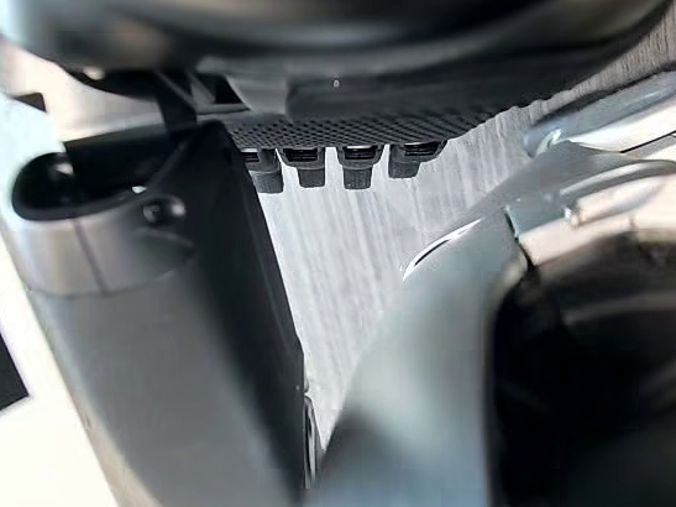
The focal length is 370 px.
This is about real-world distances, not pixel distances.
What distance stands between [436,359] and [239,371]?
0.133 ft

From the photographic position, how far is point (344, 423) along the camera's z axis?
69mm

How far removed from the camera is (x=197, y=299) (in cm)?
4.5

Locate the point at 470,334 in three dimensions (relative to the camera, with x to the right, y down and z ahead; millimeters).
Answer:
(27, 17, 78)

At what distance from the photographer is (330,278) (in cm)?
83.5

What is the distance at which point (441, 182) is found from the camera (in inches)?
26.42

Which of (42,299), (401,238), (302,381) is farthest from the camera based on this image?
(401,238)

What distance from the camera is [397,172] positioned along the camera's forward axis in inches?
5.76

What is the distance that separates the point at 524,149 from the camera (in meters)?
0.600

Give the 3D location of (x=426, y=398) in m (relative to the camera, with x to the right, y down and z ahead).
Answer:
(0.016, 0.026, 0.067)

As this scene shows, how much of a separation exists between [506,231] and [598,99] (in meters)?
0.567

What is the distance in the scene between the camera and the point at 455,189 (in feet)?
2.180

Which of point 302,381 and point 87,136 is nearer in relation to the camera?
point 87,136

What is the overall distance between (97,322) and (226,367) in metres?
0.016

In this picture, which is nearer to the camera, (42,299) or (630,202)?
(42,299)

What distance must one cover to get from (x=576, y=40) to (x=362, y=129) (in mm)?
39

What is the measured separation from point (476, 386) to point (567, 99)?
63.4 cm

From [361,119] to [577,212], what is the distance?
0.279ft

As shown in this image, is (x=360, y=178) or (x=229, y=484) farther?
(x=360, y=178)

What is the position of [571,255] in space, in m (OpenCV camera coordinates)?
(0.069, 0.001, 0.112)

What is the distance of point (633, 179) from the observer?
11.8 cm

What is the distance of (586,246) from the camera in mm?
112

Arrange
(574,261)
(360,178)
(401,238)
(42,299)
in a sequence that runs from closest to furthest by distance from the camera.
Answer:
1. (42,299)
2. (574,261)
3. (360,178)
4. (401,238)
